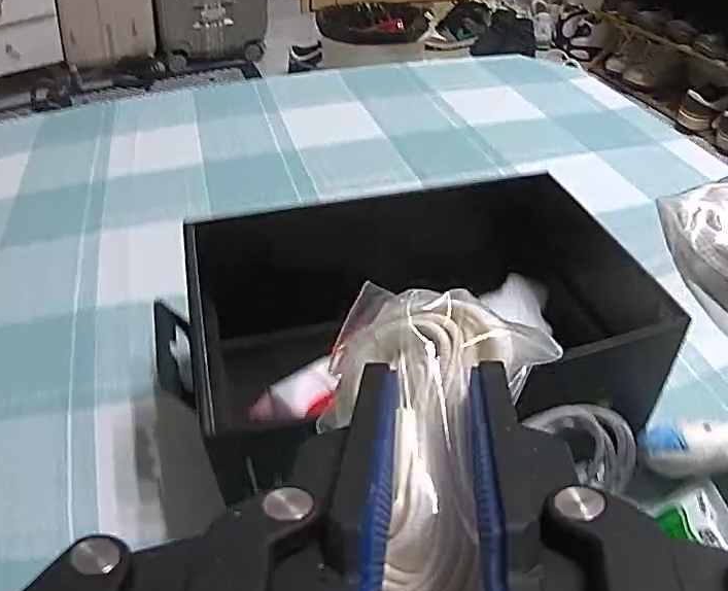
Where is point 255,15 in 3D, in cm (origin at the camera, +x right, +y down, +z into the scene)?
(-34.9, -84.2, 178.5)

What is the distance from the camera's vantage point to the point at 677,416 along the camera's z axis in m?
0.267

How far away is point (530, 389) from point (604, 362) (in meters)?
0.030

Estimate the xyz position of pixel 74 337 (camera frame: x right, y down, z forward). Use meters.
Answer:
(-0.154, 0.025, 0.313)

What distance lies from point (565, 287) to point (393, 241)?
8.5cm

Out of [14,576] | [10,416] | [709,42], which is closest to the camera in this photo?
[14,576]

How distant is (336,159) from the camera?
1.516 ft

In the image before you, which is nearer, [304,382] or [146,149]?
[304,382]

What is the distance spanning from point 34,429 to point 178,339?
3.88 inches

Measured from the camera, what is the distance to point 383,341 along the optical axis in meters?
0.135

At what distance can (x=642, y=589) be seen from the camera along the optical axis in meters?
0.063

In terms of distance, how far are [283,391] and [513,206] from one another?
14.2cm

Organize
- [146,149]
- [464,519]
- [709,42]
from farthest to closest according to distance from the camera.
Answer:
[709,42]
[146,149]
[464,519]

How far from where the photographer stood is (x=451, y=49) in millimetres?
1891

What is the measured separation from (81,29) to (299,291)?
174.4cm

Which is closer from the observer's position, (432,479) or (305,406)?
(432,479)

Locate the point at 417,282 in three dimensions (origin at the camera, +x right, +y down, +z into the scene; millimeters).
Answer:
(26, -6, 313)

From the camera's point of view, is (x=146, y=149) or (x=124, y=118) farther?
(x=124, y=118)

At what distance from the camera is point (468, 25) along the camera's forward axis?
1911 mm

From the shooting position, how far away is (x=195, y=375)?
19.8 cm

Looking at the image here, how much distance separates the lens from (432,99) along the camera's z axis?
550 millimetres

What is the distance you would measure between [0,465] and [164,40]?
1777mm

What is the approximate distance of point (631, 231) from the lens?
0.388 meters
